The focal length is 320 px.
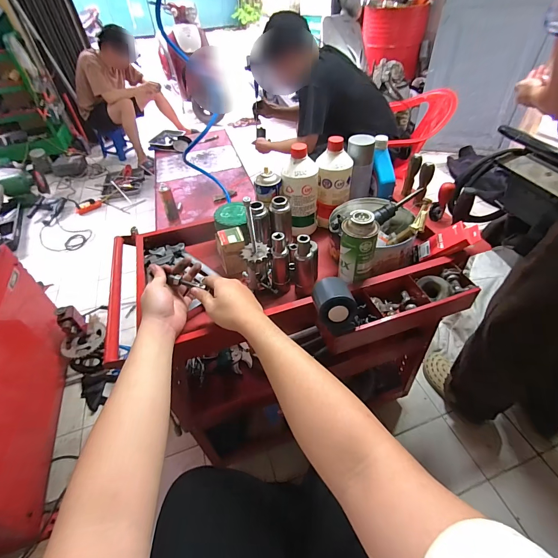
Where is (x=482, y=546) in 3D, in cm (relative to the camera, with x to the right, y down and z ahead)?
(14.4, 18.8, 23.5)

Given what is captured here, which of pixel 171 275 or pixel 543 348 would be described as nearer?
pixel 171 275

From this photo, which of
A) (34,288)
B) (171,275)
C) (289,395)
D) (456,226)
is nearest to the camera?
(289,395)

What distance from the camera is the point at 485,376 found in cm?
88.7

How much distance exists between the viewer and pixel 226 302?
52.5cm

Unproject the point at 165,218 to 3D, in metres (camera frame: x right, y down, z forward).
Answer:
(-0.661, -0.358, 1.822)

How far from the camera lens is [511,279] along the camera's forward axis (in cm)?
71.1

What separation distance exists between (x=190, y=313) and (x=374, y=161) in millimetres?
564

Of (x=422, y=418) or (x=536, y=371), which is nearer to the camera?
(x=536, y=371)

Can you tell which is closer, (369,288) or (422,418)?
(369,288)

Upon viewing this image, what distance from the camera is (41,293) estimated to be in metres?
1.348

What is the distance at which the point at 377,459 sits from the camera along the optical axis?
0.332 meters

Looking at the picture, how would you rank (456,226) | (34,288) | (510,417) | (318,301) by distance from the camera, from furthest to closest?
(34,288) > (510,417) > (456,226) > (318,301)

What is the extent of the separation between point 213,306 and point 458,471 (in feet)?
3.441

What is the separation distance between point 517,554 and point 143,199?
263.1 cm

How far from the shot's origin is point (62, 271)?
1.849m

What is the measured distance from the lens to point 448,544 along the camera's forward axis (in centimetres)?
24.5

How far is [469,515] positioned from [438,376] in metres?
1.040

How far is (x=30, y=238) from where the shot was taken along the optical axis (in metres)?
2.208

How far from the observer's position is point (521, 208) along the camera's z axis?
1.281m

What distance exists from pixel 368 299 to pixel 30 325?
1412 mm

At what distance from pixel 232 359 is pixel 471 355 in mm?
671

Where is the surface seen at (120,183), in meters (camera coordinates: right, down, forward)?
(-1.297, -0.787, 2.550)
